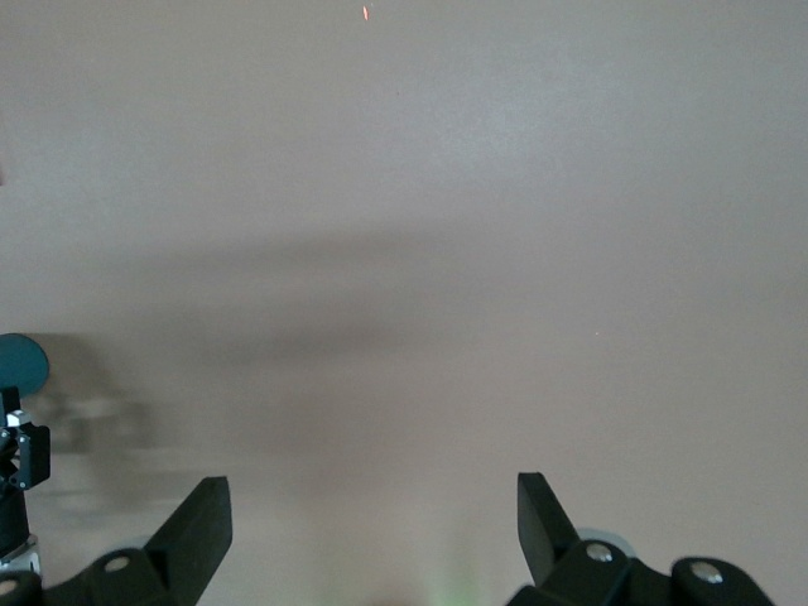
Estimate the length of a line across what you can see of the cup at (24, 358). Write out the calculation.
Physical size ≈ 6.7 cm
Endpoints: (24, 336), (24, 395)
Size in pixels = 395 - 336 = 59 px
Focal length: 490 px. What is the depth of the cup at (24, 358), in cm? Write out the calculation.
Distance from the camera = focal length × physical size / size in pixels = 490 × 6.7 / 59 = 55.6 cm
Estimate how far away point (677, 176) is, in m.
0.505
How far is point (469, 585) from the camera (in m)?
0.642
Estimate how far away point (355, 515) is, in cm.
61.9
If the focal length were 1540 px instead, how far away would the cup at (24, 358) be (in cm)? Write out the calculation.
Distance from the camera = focal length × physical size / size in pixels = 1540 × 6.7 / 59 = 174.9 cm
